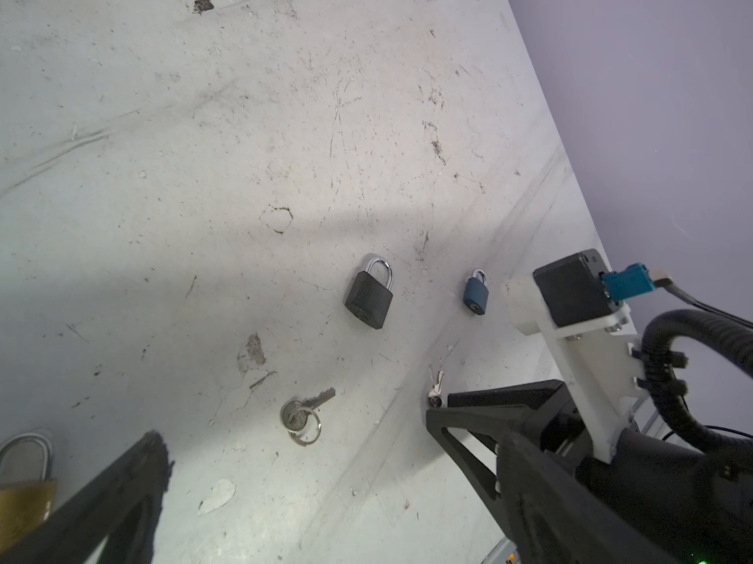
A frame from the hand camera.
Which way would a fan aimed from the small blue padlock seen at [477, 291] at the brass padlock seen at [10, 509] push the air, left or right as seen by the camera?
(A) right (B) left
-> B
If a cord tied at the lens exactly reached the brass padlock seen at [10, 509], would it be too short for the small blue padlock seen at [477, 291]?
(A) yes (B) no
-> A
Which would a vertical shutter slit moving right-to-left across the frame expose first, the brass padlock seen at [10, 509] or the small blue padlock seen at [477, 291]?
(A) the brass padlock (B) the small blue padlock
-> B
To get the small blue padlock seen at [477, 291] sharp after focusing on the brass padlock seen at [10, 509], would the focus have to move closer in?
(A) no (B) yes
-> A
